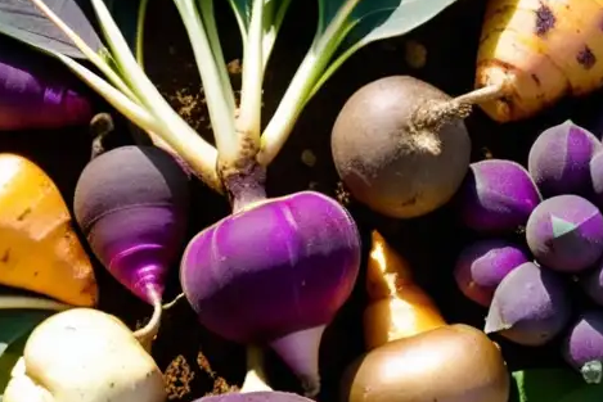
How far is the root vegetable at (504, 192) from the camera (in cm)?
43.0
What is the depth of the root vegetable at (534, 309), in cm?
41.3
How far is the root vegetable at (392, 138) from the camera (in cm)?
42.6
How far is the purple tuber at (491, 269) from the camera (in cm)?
43.1
